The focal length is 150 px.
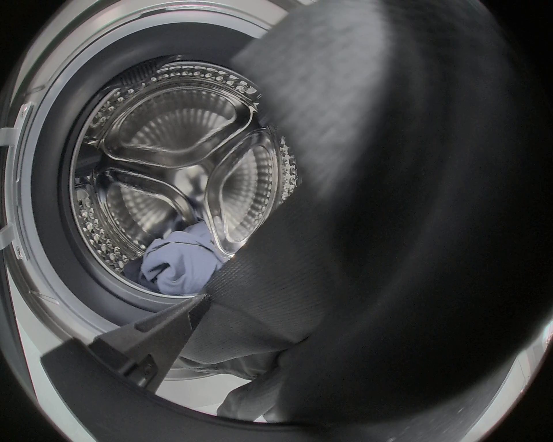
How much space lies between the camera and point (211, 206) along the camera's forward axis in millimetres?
357

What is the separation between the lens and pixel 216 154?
32.7cm

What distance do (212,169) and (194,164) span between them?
4.4cm

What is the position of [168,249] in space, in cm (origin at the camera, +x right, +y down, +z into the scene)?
(-15.7, 4.2, 18.8)

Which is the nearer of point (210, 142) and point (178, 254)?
point (178, 254)

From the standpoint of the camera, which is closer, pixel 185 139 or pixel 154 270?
pixel 154 270

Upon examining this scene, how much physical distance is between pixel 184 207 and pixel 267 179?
25.1 centimetres

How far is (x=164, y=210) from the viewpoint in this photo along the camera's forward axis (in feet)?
1.093

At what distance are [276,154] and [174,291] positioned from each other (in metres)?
0.419

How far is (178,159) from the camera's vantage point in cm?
28.5

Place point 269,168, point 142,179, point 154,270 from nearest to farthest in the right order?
1. point 154,270
2. point 142,179
3. point 269,168

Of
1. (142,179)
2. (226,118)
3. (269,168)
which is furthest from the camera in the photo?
(269,168)

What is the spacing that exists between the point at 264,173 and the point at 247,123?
15.2 cm

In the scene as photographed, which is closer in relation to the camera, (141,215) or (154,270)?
(154,270)

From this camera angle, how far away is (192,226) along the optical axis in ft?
1.074

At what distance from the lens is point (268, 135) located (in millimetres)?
396

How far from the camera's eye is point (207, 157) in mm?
316

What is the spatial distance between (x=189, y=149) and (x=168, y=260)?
0.251 m

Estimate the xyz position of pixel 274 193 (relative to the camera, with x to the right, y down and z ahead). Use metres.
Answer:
(-0.007, -0.086, 0.472)

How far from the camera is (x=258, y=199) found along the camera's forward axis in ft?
1.517

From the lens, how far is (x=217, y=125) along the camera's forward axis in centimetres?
31.8

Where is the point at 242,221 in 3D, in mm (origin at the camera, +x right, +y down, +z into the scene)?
(-103, 2, 445)

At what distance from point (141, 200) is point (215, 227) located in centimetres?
20.4
